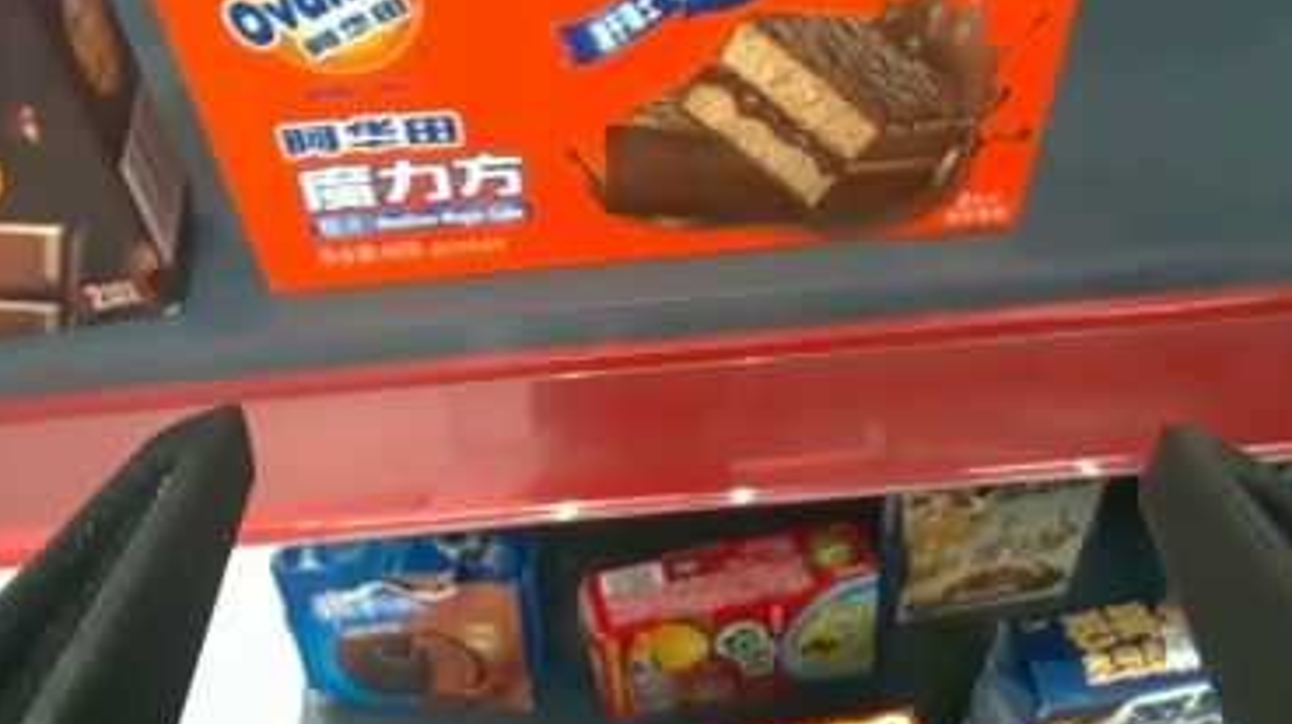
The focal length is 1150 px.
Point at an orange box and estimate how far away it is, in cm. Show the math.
Position in the image: (530, 71)
Opposite edges: (190, 83), (1052, 83)
Size in the image = 1052 - 190 = 862 px
Actual size: about 15.7 cm
Depth = focal length * actual size / size in the image = 1150 * 15.7 / 862 = 20.9 cm
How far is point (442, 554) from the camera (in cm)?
54.5
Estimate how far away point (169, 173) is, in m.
0.243
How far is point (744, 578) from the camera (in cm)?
56.0
